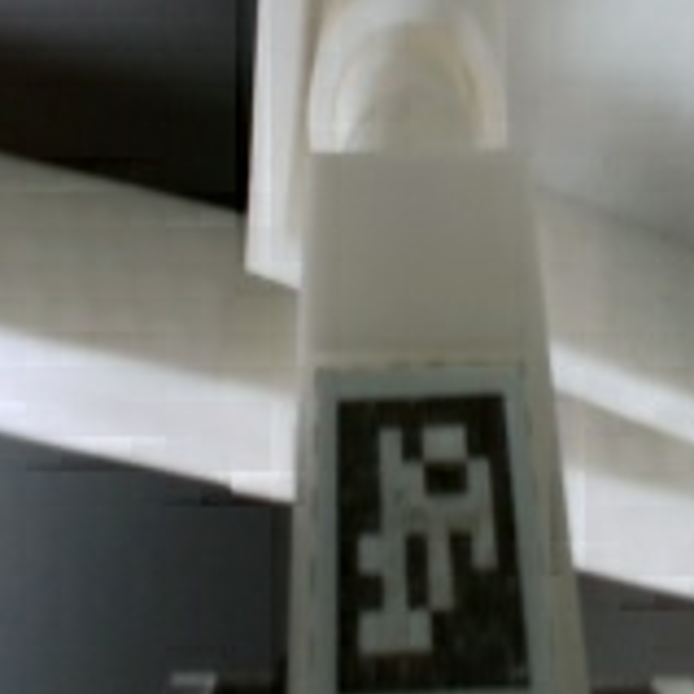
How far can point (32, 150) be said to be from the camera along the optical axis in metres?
0.169

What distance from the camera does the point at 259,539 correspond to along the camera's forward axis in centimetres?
22.9

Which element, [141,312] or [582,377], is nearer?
[582,377]

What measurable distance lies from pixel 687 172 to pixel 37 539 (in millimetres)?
214

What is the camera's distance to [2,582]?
26.0 cm

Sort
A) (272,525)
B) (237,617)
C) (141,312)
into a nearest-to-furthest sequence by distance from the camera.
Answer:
(141,312) < (272,525) < (237,617)

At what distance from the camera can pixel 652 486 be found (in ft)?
0.484

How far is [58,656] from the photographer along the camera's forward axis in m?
0.280

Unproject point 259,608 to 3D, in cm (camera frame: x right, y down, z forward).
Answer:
(-3.1, 5.3, 24.7)

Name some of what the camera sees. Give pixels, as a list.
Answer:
- gripped leg (429, 447)

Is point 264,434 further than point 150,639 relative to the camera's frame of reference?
No

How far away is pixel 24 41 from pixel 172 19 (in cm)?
3.5

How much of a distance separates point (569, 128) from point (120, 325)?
0.099m

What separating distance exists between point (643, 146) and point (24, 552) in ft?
0.706

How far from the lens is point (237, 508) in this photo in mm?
223

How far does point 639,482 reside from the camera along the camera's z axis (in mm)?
148

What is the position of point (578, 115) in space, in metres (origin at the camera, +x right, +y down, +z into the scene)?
(0.048, -0.027, 0.140)

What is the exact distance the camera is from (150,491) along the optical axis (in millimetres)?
225
